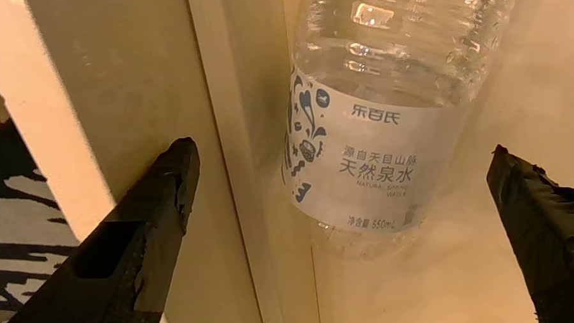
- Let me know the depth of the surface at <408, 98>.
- Approximately 138 mm
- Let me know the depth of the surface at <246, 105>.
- Approximately 162 mm
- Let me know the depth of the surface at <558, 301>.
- Approximately 83 mm
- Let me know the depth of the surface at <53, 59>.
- Approximately 89 mm
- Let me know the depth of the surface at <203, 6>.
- Approximately 141 mm
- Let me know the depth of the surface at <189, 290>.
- Approximately 141 mm
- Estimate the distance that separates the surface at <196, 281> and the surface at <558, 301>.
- Approximately 110 mm
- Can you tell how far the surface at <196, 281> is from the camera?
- Approximately 145 mm
